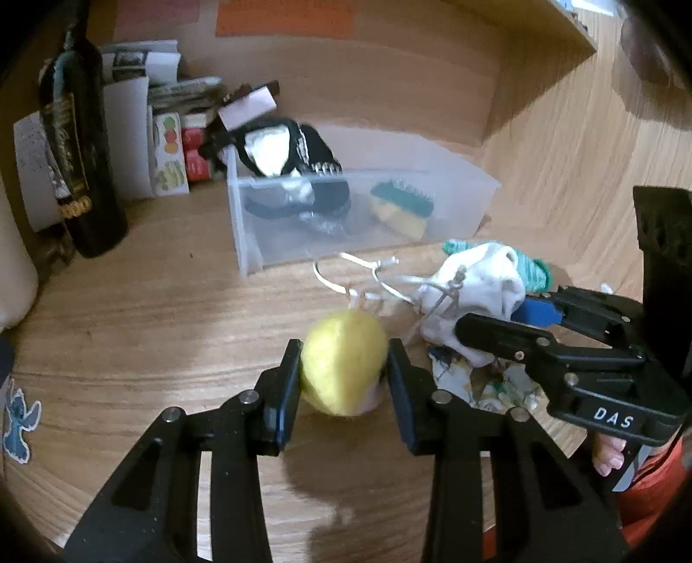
Query: Does the yellow fuzzy ball at (344, 348) fit in 0.045 m of space side to side? True or false?
Result: true
